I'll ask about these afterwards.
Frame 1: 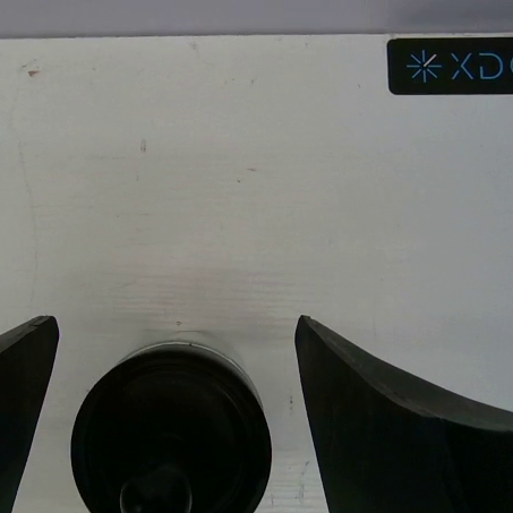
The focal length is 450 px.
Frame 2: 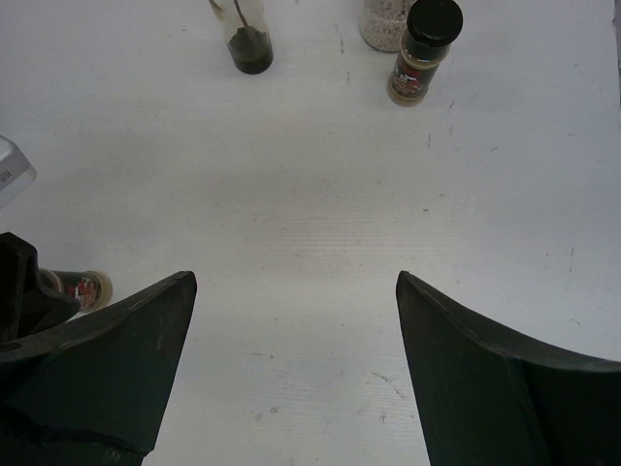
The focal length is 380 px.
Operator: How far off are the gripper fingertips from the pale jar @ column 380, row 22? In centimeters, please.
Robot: 30.6 cm
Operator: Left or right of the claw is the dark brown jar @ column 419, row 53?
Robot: right
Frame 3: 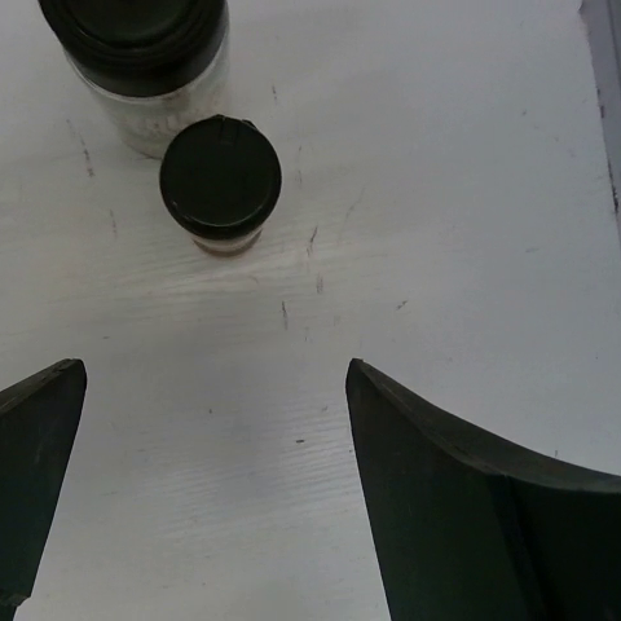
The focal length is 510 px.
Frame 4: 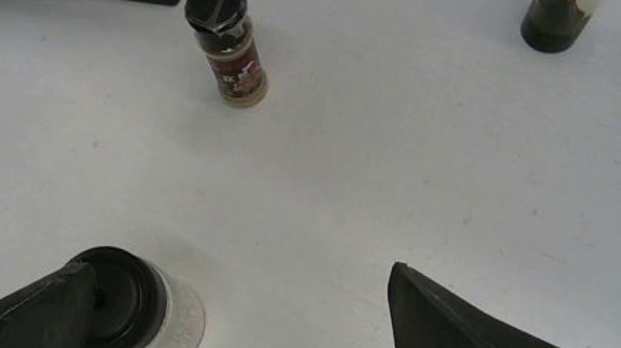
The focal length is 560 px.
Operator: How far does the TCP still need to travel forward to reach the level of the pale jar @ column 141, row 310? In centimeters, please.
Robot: 6.8 cm
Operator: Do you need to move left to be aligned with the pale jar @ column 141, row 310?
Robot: yes
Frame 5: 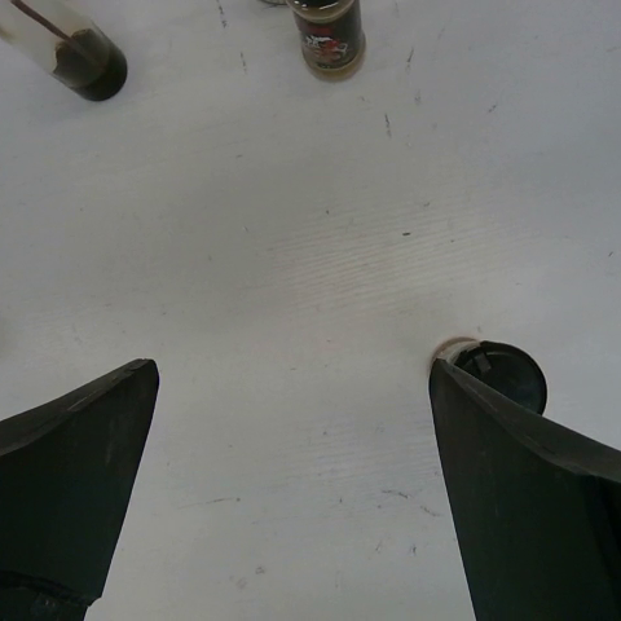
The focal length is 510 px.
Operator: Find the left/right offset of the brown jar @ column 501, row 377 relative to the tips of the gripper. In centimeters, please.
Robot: right 8.4 cm
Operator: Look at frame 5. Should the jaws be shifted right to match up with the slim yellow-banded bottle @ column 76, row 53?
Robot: no
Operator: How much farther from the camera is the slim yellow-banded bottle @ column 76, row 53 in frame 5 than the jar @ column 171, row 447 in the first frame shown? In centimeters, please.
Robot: 17.0 cm
